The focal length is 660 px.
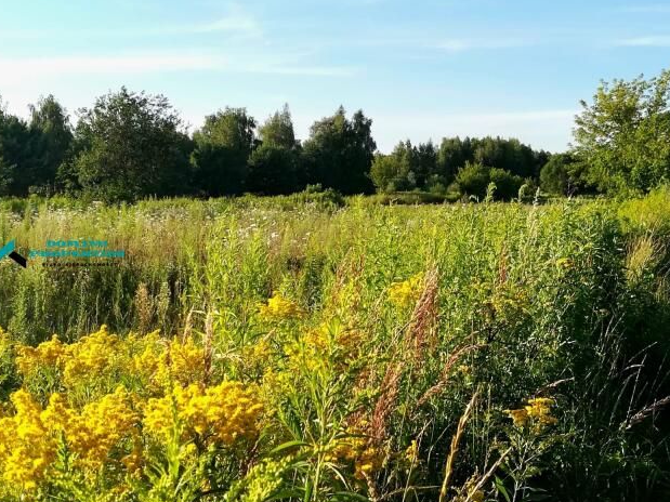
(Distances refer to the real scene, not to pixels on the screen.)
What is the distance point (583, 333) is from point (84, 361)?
2555mm

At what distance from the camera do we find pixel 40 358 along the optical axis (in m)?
2.35

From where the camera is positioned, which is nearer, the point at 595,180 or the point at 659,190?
the point at 659,190

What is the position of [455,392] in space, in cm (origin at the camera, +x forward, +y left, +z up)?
(280, -51, -60)

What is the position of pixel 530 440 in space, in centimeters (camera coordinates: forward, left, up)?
(219, -65, -63)

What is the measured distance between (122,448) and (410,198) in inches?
1141

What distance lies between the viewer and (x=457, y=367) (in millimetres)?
2726

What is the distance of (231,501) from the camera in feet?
4.28

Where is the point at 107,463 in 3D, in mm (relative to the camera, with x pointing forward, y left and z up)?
(1630, 567, -530)

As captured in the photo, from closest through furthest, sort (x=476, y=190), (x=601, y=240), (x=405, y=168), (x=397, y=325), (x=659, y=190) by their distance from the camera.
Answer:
(x=397, y=325) → (x=601, y=240) → (x=659, y=190) → (x=476, y=190) → (x=405, y=168)

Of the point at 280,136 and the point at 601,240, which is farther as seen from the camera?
the point at 280,136

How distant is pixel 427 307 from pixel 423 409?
2.48 feet

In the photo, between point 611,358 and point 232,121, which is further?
point 232,121

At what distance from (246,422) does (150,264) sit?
4840 millimetres

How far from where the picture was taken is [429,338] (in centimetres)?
257

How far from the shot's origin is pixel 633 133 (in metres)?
19.0

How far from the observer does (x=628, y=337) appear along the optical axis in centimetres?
449

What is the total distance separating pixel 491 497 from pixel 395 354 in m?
0.83

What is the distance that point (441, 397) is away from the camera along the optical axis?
268cm

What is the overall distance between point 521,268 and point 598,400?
2.66ft

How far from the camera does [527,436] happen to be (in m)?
2.28

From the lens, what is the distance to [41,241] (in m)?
6.44

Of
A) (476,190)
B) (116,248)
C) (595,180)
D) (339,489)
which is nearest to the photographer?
(339,489)
